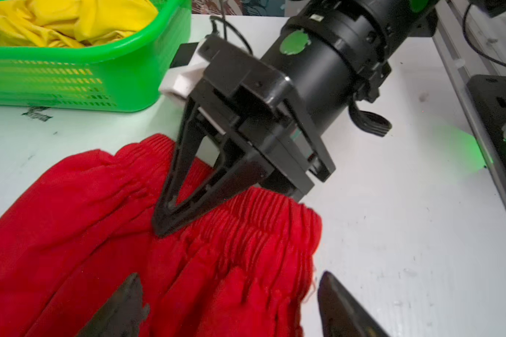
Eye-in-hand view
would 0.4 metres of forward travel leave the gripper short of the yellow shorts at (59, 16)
no

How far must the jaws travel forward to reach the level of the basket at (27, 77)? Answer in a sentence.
The approach depth from the fingertips to the basket at (27, 77) is about 0.206 metres.

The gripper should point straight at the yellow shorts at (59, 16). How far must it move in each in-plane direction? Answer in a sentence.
The horizontal and vertical correction to target the yellow shorts at (59, 16) is 0.177 metres to the left and 0.079 metres up.

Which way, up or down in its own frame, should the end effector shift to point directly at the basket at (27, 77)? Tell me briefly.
It's up.

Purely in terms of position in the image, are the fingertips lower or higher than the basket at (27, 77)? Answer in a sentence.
The fingertips are lower in the image.

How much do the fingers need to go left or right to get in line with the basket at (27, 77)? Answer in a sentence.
Seen from the wrist camera, the basket at (27, 77) is offset from the fingertips by 0.209 metres to the left.

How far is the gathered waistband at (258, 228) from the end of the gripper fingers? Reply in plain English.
Straight-line range from the fingertips to the gathered waistband at (258, 228): 0.045 metres.

